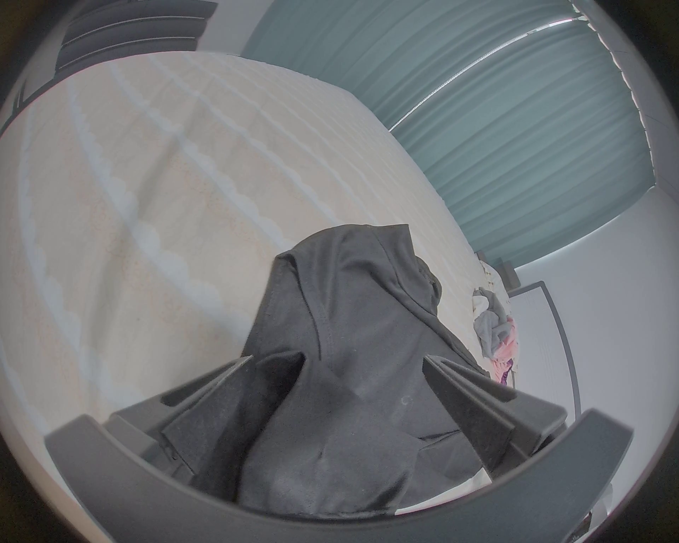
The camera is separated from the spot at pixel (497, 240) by one hundred thirty-two centimetres.
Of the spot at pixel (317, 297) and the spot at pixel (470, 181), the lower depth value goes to the spot at pixel (317, 297).
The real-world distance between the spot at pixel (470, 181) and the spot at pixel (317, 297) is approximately one hundred fifty-seven centimetres.
